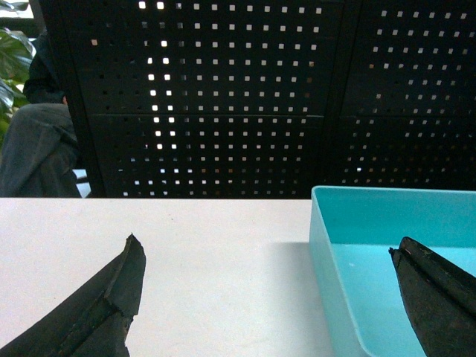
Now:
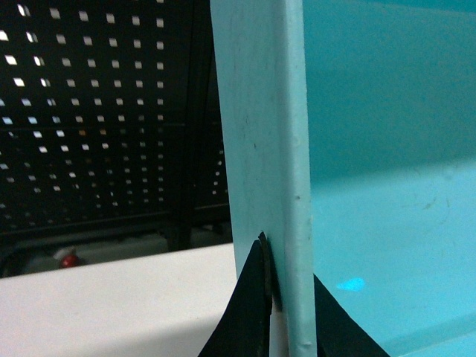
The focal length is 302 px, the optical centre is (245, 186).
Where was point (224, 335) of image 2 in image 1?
on the gripper
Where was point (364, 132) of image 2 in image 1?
out of view
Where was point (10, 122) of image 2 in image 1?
[216, 93]
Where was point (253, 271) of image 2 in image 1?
on the gripper
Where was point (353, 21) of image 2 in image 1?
out of view
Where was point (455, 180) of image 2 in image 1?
out of view
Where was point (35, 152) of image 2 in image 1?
[225, 120]
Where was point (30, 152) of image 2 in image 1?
[222, 120]
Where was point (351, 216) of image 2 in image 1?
out of view
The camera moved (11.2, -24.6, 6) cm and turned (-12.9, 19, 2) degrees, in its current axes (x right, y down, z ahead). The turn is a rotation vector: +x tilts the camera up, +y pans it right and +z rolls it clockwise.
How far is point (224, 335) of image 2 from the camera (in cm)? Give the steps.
In image 1: it moves with the camera, so can't triangulate
Depth ≈ 6.3 cm
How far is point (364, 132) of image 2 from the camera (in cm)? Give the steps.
In image 1: out of view, so can't triangulate
Depth ≈ 17.6 cm
